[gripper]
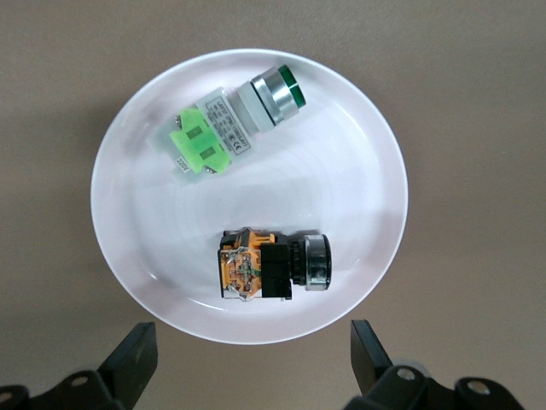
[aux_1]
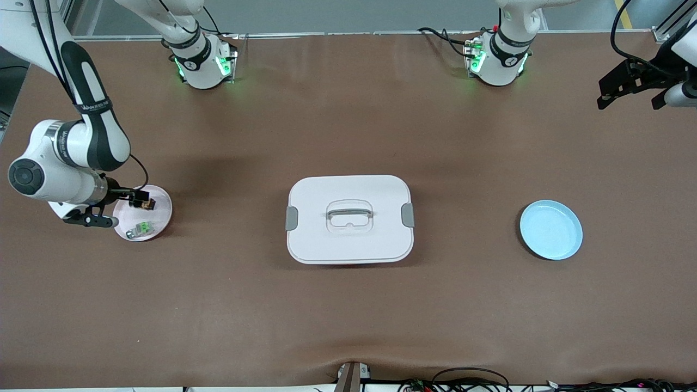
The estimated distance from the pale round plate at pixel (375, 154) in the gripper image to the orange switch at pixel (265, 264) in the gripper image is 9 cm.
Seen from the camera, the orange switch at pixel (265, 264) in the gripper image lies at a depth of 19 cm.
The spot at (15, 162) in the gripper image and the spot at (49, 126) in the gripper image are 3 cm apart.
